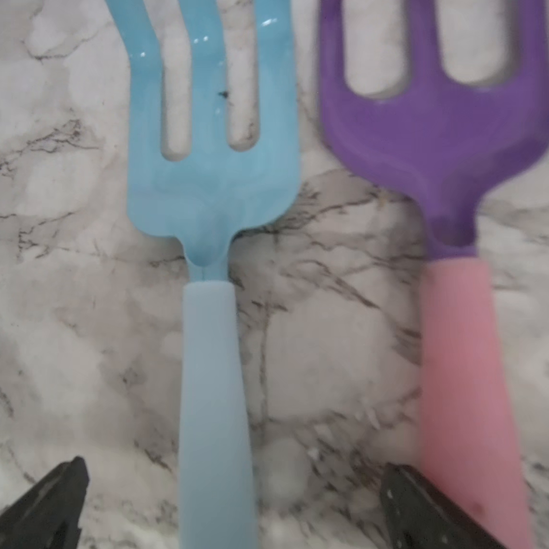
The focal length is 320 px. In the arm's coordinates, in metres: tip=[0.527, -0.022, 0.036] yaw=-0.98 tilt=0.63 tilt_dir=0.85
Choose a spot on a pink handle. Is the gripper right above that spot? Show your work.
Pink handle: pixel (472, 461)
Spot straight below the gripper: (235, 468)
Offset right in the image ~ 0.064 m
Offset up in the image ~ 0.008 m
Image right, in the arm's axes = (cos(yaw), sin(yaw)) = (cos(-0.98), sin(-0.98)) = (0.557, -0.830)
Image up, in the arm's axes = (-sin(yaw), cos(yaw)) = (0.830, 0.557)
Move = offset right * image right + offset up * image up = 0.064 * (0.557, -0.830) + 0.008 * (0.830, 0.557) = (0.042, -0.049) m
Goal = tip + move = (0.527, -0.022) + (0.042, -0.049) = (0.569, -0.071) m
Length of the move = sqrt(0.042**2 + (-0.049)**2) = 0.065 m
Lined up (within 0.02 m)? 0.065 >= 0.02, so no
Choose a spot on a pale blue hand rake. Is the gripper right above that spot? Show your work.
Pale blue hand rake: pixel (199, 198)
Spot straight below the gripper: (235, 468)
Offset right in the image ~ -0.014 m
Offset up in the image ~ 0.085 m
Image right, in the arm's axes = (cos(yaw), sin(yaw)) = (cos(-0.98), sin(-0.98)) = (0.557, -0.830)
Image up, in the arm's axes = (-sin(yaw), cos(yaw)) = (0.830, 0.557)
Move = offset right * image right + offset up * image up = -0.014 * (0.557, -0.830) + 0.085 * (0.830, 0.557) = (0.063, 0.059) m
Goal = tip + move = (0.527, -0.022) + (0.063, 0.059) = (0.590, 0.037) m
Length of the move = sqrt(0.063**2 + 0.059**2) = 0.086 m
Lined up (within 0.02 m)? 0.086 >= 0.02, so no
